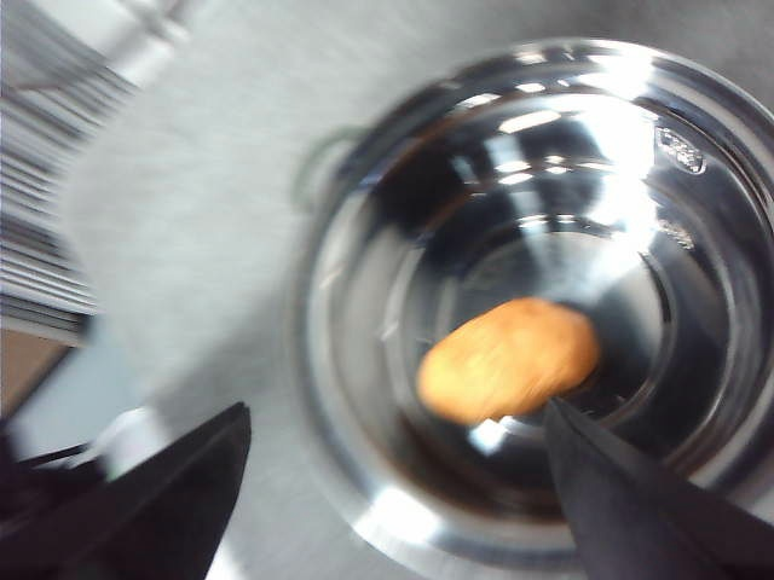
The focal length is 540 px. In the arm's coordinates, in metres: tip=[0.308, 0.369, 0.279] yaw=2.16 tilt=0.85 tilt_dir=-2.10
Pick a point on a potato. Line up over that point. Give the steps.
Potato: pixel (508, 359)
Spot straight below the gripper: (577, 472)
Offset right in the picture ≈ -0.010 m
Offset up in the picture ≈ 0.048 m
Picture right, in the arm's axes = (cos(yaw), sin(yaw)) = (cos(2.16), sin(2.16)) = (-0.556, 0.831)
Picture up, in the arm's axes = (-sin(yaw), cos(yaw)) = (-0.831, -0.556)
Move = offset right * picture right + offset up * picture up = -0.010 * (-0.556, 0.831) + 0.048 * (-0.831, -0.556) = (-0.034, -0.035) m
New position = tip + move = (0.308, 0.369) + (-0.034, -0.035) = (0.274, 0.334) m
Length of the move = sqrt((-0.034)^2 + (-0.035)^2) = 0.049 m
Lined up already (within 0.02 m)? 0.049 >= 0.02, so no
